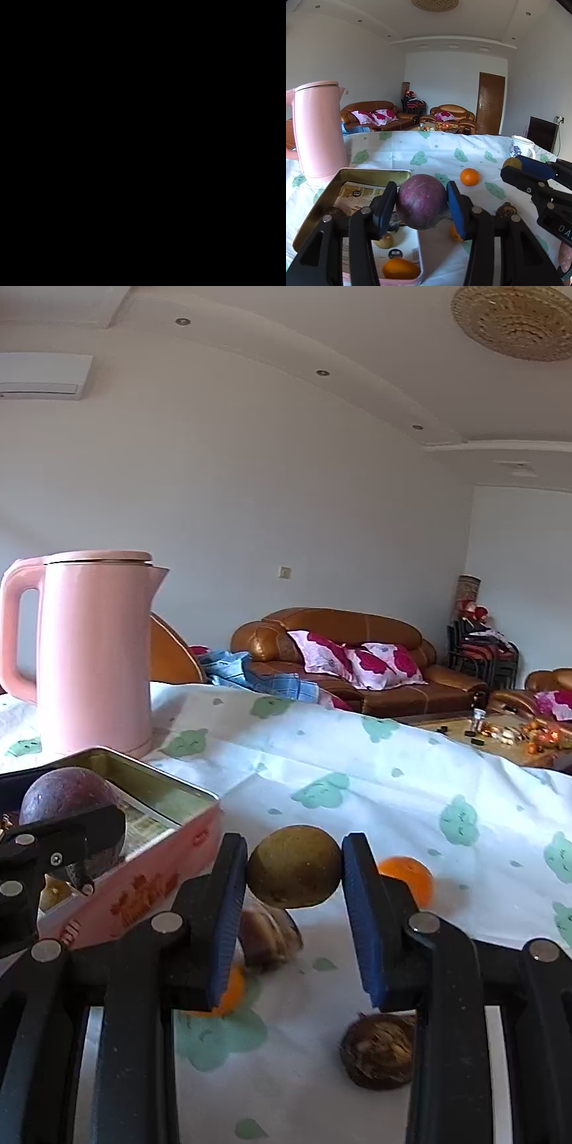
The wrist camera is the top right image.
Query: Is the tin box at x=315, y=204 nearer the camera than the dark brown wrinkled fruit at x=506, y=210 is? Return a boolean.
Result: True
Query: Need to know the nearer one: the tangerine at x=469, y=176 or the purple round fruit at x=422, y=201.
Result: The purple round fruit.
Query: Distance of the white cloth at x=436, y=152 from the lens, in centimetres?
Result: 44.2 centimetres.
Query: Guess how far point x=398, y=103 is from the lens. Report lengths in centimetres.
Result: 437.7 centimetres.
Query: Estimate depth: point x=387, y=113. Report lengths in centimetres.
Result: 292.9 centimetres.
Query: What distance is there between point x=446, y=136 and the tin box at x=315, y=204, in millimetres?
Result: 431 millimetres.
